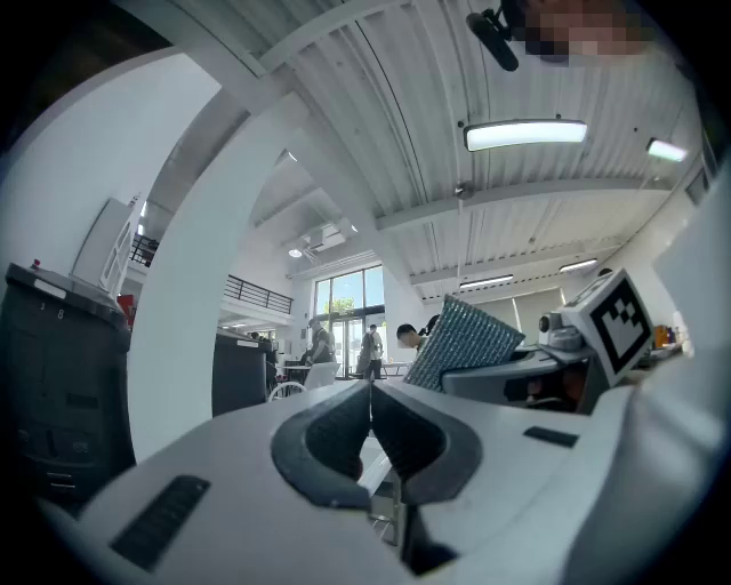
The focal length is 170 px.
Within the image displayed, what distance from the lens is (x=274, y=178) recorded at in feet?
13.967

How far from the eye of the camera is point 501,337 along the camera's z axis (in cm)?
13.8

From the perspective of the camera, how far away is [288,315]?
7309 mm

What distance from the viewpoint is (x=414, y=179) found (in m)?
1.613

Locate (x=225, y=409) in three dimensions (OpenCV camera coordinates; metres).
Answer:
(-0.621, 0.511, 0.529)

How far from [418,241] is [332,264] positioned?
4.474 meters

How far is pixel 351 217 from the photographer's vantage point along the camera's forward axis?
1825mm

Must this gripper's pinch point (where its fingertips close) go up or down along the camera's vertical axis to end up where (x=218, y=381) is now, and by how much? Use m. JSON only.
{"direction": "down", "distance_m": 0.324}

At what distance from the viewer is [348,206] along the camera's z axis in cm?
165.8

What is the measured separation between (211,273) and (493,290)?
586.2 cm

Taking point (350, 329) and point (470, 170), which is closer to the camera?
point (470, 170)

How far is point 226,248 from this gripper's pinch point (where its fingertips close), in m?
0.571

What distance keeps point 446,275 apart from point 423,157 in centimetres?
262.9

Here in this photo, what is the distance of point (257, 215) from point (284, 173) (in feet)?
7.557

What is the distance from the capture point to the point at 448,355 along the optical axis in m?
0.157

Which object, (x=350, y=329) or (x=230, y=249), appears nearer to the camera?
(x=230, y=249)

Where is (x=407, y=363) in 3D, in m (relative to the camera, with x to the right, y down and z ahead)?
(0.997, 1.853, 4.193)

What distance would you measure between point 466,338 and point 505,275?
165.09 inches

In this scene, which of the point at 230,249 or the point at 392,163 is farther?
the point at 392,163

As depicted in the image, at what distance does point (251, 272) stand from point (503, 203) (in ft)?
24.640

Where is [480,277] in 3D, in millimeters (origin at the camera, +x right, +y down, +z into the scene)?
(2599, -358, 3583)

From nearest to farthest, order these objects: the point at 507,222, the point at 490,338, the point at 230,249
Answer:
the point at 490,338, the point at 230,249, the point at 507,222

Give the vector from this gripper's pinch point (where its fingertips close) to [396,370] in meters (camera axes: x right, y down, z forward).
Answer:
(0.753, 2.059, 4.240)

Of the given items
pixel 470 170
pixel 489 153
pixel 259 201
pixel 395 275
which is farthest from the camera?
pixel 259 201

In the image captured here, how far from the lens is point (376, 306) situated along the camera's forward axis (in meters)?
5.992

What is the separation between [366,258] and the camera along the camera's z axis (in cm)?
612.2

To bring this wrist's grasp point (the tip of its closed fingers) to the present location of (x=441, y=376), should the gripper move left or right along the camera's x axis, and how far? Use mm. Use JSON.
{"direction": "right", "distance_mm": 64}
